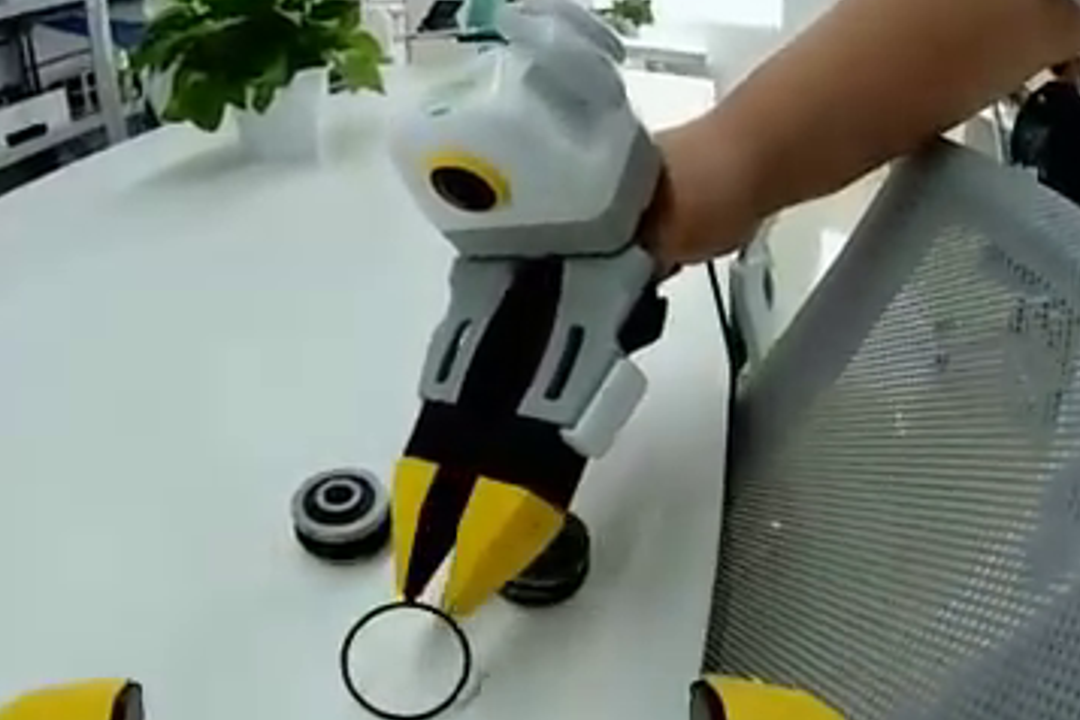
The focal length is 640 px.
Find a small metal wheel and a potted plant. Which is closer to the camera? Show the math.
Small metal wheel: at (340, 509), depth ≈ 25.8 cm
Potted plant: at (258, 46), depth ≈ 72.8 cm
Comparison: 25.8 < 72.8
Closer: small metal wheel
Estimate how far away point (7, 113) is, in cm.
186.5
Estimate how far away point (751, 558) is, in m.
0.274
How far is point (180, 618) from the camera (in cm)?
23.6
